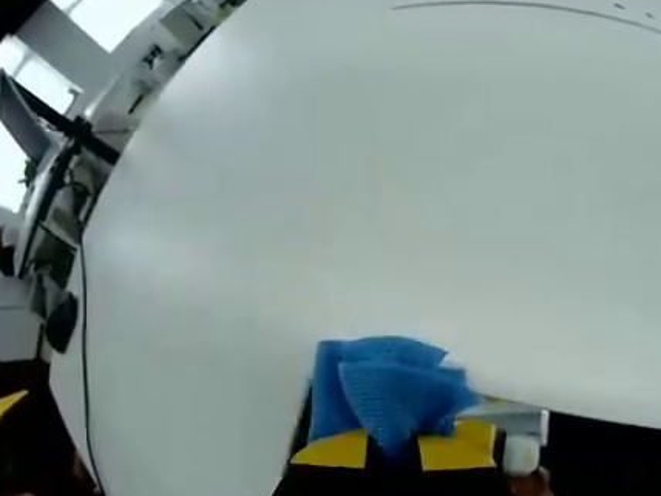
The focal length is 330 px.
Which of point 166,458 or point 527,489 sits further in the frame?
point 166,458

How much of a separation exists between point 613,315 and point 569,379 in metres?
0.035

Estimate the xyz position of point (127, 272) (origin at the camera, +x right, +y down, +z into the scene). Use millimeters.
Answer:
(-215, 19, 293)

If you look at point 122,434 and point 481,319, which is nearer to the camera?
point 481,319

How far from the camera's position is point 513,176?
14.6 centimetres

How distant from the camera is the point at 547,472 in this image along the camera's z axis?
0.083 meters

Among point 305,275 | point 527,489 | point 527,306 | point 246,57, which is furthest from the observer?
point 246,57

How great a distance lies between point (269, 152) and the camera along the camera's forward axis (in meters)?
0.245

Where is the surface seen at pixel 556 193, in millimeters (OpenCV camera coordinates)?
(110, -30, 132)

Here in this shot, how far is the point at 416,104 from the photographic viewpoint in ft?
0.647

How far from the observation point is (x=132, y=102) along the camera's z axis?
3.803m

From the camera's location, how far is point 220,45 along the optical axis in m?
0.480

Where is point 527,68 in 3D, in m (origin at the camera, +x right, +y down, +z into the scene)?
(0.129, -0.131, 0.171)

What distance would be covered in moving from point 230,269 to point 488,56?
23.9 cm

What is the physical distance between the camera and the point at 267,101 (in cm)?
28.5

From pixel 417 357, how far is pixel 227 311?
13.5cm

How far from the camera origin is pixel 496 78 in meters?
0.179

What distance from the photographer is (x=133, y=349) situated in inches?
9.53

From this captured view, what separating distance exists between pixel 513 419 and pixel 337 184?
0.517 feet

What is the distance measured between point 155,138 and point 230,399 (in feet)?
1.314

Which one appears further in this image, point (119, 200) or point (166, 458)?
point (119, 200)

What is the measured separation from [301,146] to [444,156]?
0.105 m

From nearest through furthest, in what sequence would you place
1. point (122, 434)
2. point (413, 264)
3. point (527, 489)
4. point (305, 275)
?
point (527, 489), point (413, 264), point (305, 275), point (122, 434)
